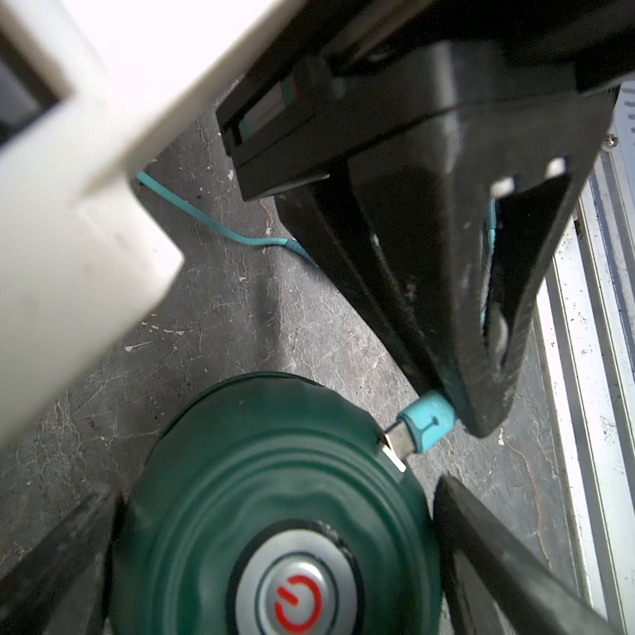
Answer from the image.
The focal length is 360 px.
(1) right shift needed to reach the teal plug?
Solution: Yes.
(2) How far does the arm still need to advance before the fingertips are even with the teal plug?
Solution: In the pointing direction, the distance still to close between the jaws and the teal plug is 0.6 centimeters.
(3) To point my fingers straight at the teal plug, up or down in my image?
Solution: As shown by the wrist cam, the gripper reaches the teal plug in aim by moving up.
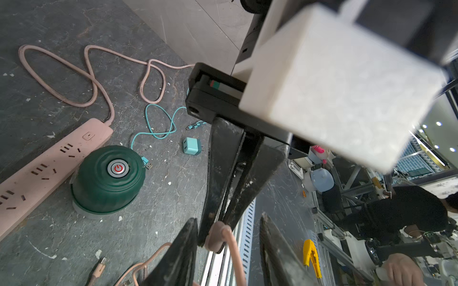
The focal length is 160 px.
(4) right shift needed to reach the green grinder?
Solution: No.
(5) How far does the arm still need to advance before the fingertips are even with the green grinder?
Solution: In the pointing direction, the distance still to close between the jaws and the green grinder is 10.2 centimeters.
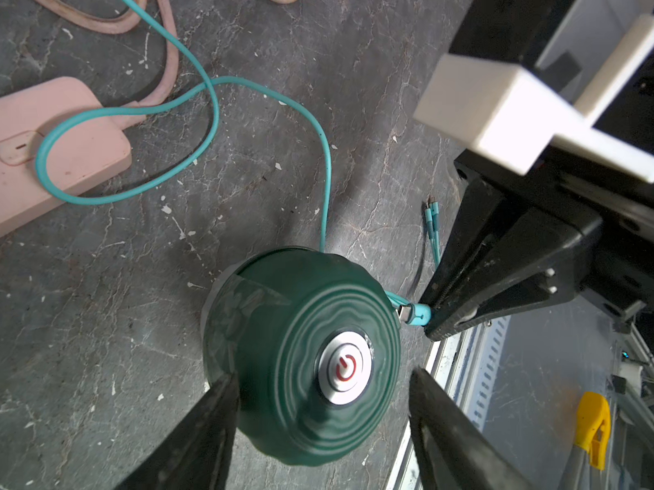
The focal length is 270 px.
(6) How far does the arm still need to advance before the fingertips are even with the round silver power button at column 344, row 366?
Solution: In the pointing direction, the distance still to close between the jaws and the round silver power button at column 344, row 366 is 0.9 centimeters.
